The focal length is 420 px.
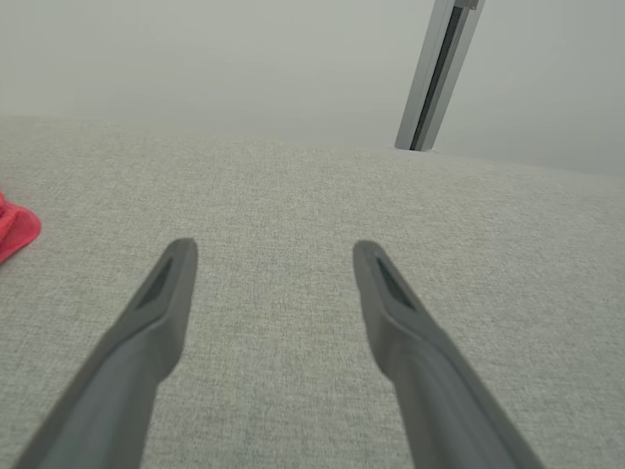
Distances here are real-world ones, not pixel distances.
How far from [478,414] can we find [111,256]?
0.214 metres

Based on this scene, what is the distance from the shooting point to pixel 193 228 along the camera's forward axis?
25.6cm

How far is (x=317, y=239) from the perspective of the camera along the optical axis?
10.31 inches

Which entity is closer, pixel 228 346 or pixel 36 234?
pixel 228 346

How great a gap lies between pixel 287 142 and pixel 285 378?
0.782 ft

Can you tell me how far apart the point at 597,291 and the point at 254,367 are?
20.9 cm

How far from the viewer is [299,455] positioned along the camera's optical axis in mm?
159

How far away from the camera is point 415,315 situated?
81 mm

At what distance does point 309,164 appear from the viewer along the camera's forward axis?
342mm

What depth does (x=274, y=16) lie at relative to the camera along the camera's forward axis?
59.3cm

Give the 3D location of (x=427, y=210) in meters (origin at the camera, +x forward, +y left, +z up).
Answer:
(0.301, -0.082, 0.017)

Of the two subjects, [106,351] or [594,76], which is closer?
[106,351]

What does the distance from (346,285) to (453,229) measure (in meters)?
0.098

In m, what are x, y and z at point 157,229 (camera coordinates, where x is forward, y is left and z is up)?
(0.250, 0.095, 0.003)

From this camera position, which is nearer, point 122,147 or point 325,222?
point 325,222

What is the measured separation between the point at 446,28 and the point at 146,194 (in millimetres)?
543

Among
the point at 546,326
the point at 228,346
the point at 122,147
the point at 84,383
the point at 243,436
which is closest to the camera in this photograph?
the point at 84,383

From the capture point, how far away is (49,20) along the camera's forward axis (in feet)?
1.890

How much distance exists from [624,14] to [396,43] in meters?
0.342

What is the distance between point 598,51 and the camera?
2.121 ft

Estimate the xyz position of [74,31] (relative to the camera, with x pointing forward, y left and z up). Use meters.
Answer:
(0.587, 0.355, 0.304)

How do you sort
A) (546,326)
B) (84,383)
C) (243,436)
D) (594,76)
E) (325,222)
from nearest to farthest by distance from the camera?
(84,383), (243,436), (546,326), (325,222), (594,76)

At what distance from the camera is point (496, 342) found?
21.3cm
